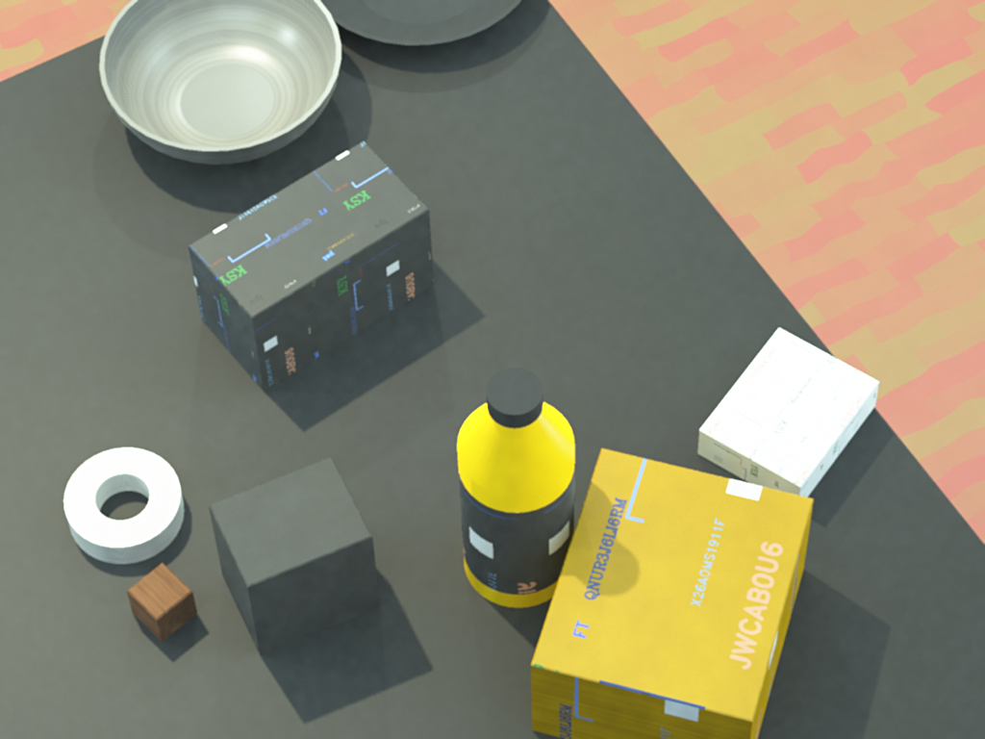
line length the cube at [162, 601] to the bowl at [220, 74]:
0.40 m
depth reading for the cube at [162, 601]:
1.59 m
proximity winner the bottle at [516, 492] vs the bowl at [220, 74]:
the bottle
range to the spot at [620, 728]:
1.54 m
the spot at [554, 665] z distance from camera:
1.51 m
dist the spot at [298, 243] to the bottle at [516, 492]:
0.24 m
